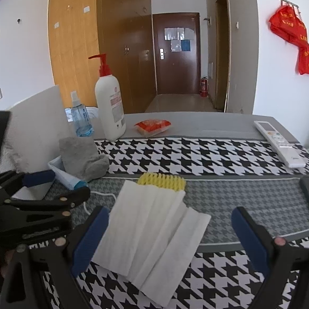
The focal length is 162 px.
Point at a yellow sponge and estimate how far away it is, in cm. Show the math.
Pixel: (161, 181)
Opposite edges: (139, 176), (185, 185)
Size in pixels = √((185 − 139)² + (185 − 176)²) = 47 px
Real size ≈ 6.7 cm
Distance = focal length × real size ÷ size in pixels = 162 × 6.7 ÷ 47 = 23.1 cm
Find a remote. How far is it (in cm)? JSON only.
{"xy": [279, 144], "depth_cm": 27.7}
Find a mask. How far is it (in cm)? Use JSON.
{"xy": [148, 234], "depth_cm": 15.5}
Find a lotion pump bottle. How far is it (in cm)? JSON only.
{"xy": [109, 109], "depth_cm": 31.3}
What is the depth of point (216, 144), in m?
0.32
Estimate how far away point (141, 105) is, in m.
2.48
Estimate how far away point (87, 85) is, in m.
1.22
